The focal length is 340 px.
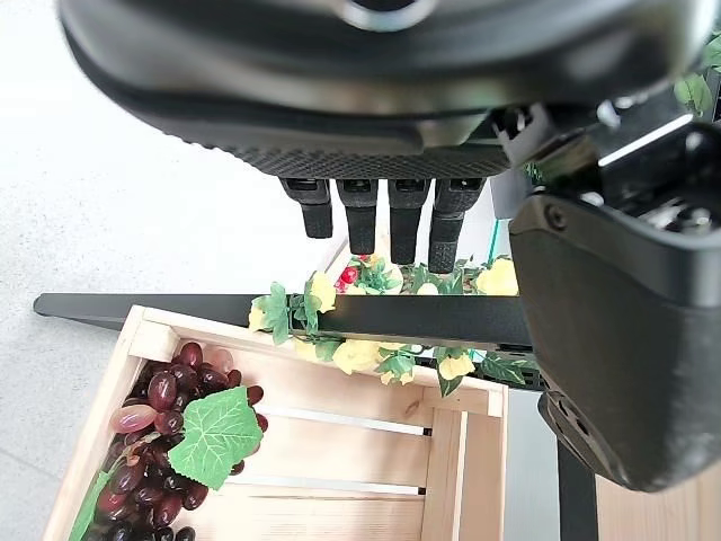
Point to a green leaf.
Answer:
(217, 434)

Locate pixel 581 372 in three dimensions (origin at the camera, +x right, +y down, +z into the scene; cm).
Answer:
(4.5, 2.0, 7.5)

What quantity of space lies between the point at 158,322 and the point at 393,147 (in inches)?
10.39

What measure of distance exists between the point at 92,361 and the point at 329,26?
2.332 ft

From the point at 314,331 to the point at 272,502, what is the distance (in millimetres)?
214

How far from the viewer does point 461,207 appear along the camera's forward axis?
13.7 cm

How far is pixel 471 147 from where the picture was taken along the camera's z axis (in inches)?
2.89

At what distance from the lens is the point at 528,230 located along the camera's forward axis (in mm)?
70

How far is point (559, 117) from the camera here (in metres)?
0.054

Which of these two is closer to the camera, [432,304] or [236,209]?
[432,304]

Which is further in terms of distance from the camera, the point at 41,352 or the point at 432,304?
the point at 41,352

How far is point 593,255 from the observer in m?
0.060

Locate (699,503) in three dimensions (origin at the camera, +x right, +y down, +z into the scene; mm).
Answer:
(125, 86, 129)

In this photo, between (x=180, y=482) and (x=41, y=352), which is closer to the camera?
(x=180, y=482)

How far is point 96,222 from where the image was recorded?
1.870 ft

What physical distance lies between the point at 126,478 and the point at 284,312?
0.177m

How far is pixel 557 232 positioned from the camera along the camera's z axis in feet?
0.210

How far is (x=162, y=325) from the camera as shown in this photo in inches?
10.27
